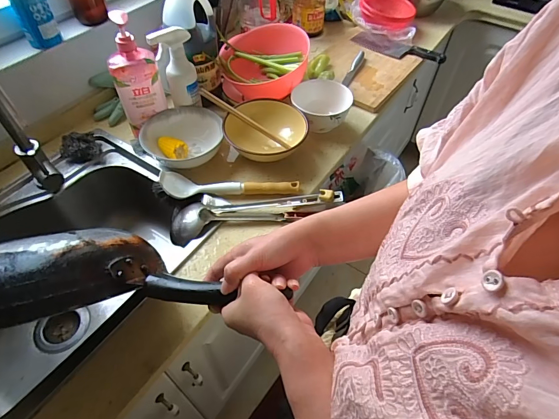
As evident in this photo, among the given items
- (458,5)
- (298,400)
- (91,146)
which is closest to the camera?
(298,400)

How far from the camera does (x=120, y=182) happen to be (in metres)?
0.80

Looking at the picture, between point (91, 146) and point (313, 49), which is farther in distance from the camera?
point (313, 49)

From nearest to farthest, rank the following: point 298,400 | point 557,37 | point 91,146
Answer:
point 557,37 < point 298,400 < point 91,146

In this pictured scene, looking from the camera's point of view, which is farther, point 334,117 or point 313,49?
point 313,49

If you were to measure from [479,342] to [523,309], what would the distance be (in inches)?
1.30

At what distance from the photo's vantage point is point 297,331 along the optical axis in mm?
331

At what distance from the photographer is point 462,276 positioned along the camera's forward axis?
198 millimetres

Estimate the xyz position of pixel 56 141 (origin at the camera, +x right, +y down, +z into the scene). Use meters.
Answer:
(-0.477, -0.144, 0.772)

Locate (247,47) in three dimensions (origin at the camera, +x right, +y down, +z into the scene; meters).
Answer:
(-0.078, -0.402, 0.896)

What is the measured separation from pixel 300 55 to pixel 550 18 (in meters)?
0.71

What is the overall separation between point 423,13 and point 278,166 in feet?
2.72

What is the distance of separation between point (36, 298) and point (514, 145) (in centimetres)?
44.7

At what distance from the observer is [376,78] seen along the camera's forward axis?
0.98 meters

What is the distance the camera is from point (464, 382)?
17.5 centimetres

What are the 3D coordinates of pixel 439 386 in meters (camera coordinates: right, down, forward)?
(0.083, 0.092, 0.188)

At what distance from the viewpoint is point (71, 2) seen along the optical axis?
73.4 centimetres

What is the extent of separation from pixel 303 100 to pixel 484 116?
64.5cm

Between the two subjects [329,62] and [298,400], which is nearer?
[298,400]

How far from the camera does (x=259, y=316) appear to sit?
34.4cm

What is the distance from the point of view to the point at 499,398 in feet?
0.52

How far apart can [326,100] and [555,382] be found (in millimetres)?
796

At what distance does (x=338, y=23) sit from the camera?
1.16 meters
